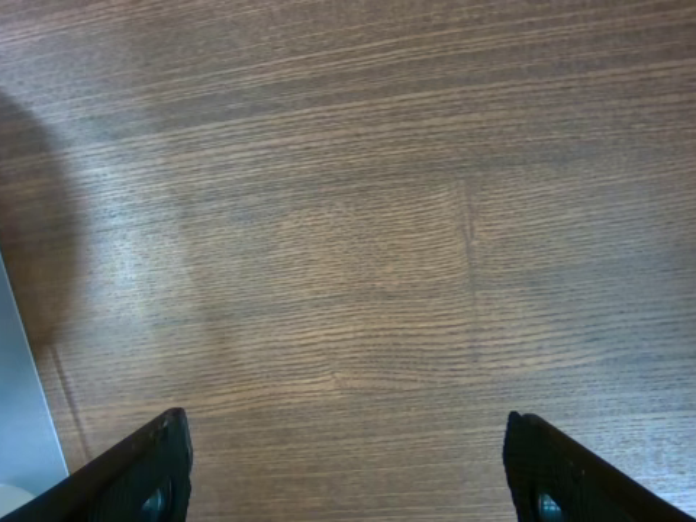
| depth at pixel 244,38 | 9in. |
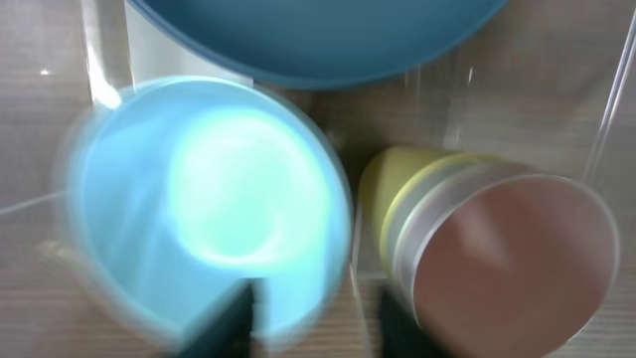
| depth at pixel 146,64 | 8in. |
